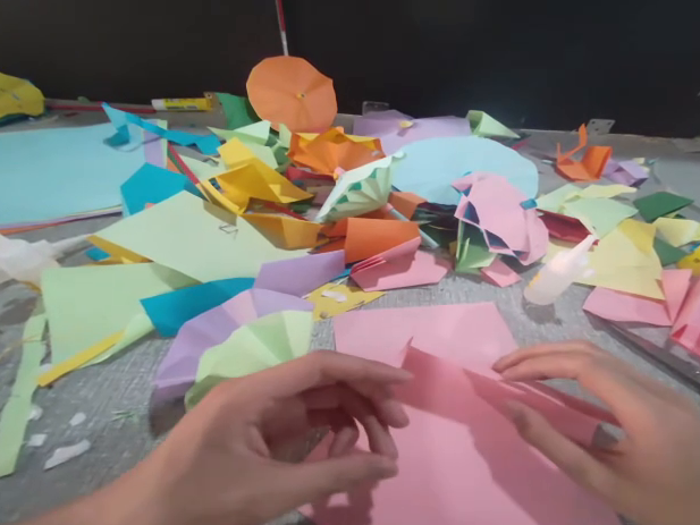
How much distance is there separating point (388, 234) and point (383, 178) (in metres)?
0.07

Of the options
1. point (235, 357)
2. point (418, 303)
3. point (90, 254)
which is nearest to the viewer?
point (235, 357)

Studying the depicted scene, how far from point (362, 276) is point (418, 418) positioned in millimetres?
169

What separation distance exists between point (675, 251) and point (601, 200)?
0.14 meters

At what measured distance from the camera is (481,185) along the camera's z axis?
1.264 feet

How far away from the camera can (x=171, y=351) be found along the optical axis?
278mm

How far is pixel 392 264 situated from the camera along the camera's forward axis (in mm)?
371

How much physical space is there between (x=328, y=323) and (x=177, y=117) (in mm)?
628

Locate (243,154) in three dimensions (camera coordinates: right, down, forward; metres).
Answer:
(-0.128, -0.176, 0.471)

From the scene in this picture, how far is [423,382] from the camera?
26.3cm

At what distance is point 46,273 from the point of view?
0.30 m

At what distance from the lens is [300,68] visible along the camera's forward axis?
0.59 m

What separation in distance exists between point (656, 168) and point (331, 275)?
24.29 inches

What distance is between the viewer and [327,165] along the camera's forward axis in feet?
1.44

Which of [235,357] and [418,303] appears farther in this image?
[418,303]

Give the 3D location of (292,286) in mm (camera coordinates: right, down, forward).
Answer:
(-48, 28, 322)

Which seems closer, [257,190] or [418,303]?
[418,303]

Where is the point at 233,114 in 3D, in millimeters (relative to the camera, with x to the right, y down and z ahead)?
(-167, -286, 566)

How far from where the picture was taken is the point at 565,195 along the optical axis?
0.50 m

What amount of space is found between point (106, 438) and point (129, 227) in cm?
22.3

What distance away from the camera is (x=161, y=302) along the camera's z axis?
298mm

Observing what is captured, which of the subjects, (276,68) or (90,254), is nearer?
(90,254)

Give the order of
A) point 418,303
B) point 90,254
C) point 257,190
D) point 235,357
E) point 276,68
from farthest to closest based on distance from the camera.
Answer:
point 276,68, point 257,190, point 90,254, point 418,303, point 235,357
